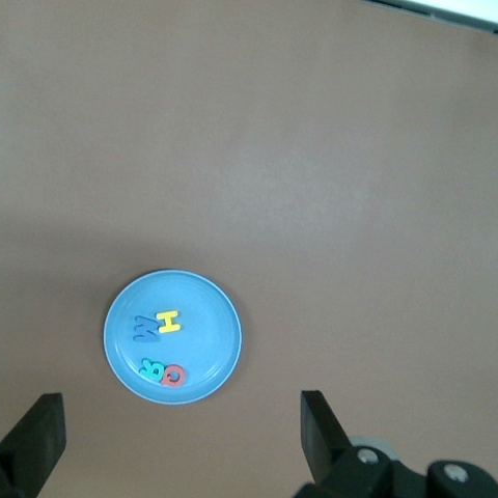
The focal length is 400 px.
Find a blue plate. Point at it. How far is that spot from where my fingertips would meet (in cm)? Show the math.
Where the fingertips would meet: pixel (183, 396), depth: about 16.4 cm
Blue plate: pixel (171, 329), depth: about 58.5 cm
Forward = object depth - fingertip depth = 58.5 - 16.4 = 42.1 cm
Right of the fingertips: about -4.5 cm
Down from the fingertips: about 5.5 cm
Total distance = sqrt(forward^2 + right^2 + down^2) = sqrt(42.1^2 + (-4.5)^2 + 5.5^2) = 42.7 cm
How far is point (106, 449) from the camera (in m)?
0.614
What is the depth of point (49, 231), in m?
0.583
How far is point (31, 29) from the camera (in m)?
0.557
